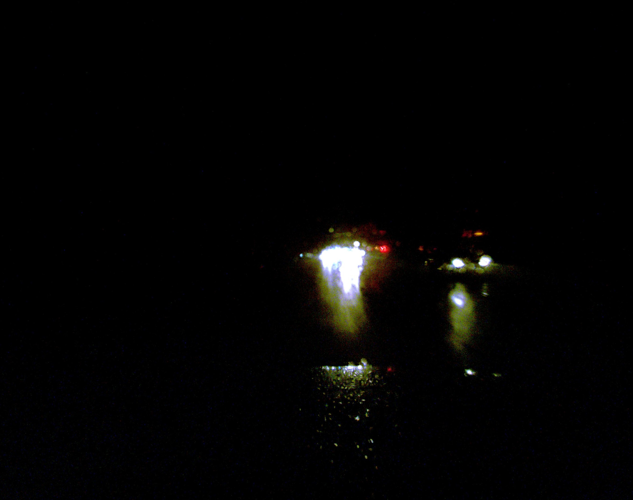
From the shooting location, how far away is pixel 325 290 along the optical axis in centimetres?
915

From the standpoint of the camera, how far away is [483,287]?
8.90 m

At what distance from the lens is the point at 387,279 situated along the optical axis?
1173 cm

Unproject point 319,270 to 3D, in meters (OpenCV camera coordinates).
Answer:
(0.18, 1.52, 18.45)

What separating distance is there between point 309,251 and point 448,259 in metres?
66.4

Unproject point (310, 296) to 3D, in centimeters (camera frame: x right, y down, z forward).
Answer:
(-29, 166, 846)

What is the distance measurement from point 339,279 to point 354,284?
81.9 inches

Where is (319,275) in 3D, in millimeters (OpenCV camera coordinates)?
(94, 1446, 13828)

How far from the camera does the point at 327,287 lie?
964 centimetres

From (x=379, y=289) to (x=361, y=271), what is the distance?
7.68 metres

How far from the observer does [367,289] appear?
9.17m

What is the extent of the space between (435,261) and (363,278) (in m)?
4.24

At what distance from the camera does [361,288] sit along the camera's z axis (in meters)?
9.26

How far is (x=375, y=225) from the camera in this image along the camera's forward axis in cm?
5683

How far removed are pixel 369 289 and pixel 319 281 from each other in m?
3.46

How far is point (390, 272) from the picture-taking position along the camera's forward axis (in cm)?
1530

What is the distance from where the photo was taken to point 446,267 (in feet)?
40.8
